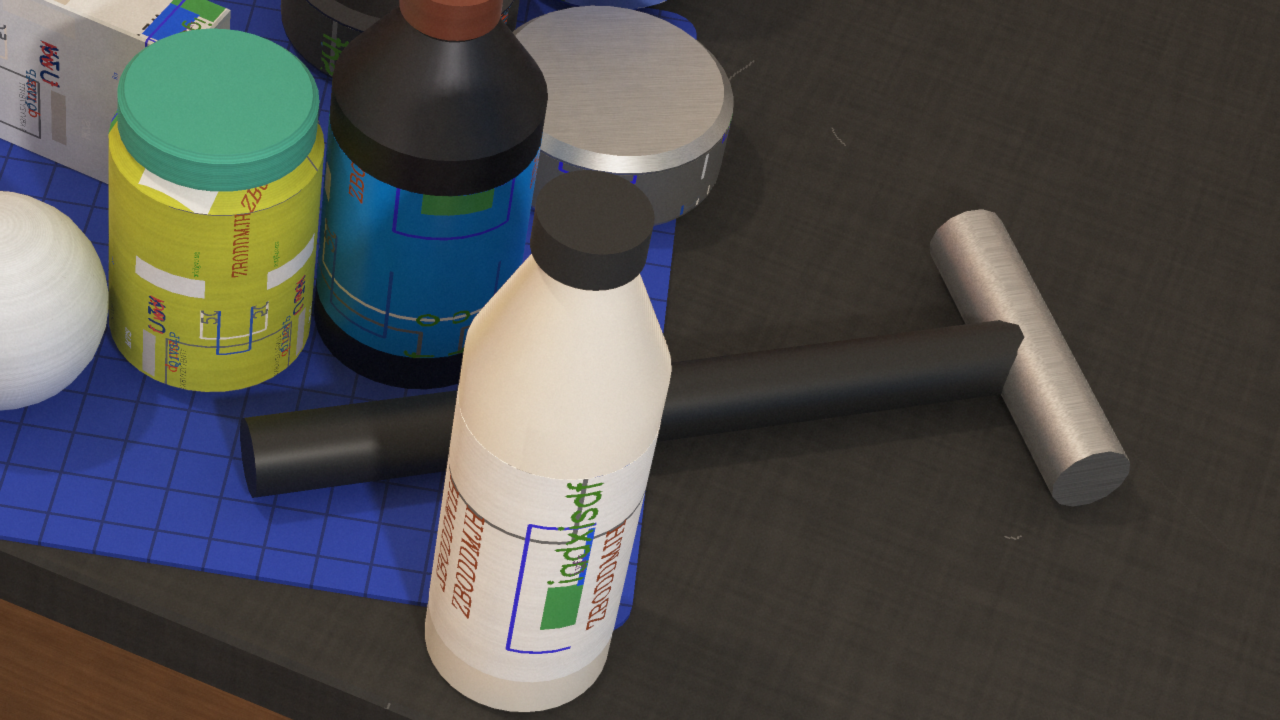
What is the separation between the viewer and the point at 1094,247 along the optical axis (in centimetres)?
95.6

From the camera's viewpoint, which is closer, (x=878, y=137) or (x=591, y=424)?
(x=591, y=424)

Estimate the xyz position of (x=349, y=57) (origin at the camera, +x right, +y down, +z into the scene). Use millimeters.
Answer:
(-87, -90, 803)

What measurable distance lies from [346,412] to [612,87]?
0.170 m

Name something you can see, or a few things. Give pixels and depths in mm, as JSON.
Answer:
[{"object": "can", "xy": [630, 103], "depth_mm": 916}, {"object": "bottle", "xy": [424, 186], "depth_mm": 796}]

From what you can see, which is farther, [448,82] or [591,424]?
[448,82]

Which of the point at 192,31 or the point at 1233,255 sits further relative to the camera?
the point at 1233,255

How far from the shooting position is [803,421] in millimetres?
866

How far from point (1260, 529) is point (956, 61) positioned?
0.233 meters

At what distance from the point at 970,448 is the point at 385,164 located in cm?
22.1

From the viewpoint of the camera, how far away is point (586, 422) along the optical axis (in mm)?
692

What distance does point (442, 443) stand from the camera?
82.1cm

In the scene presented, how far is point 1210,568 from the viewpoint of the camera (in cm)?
86.1

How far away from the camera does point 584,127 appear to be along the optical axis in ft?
2.969

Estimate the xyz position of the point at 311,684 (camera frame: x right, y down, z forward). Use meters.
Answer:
(-0.096, 0.095, 0.787)

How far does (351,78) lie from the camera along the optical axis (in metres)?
0.797

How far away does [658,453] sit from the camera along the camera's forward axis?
0.861 m

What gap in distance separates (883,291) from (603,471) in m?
0.243
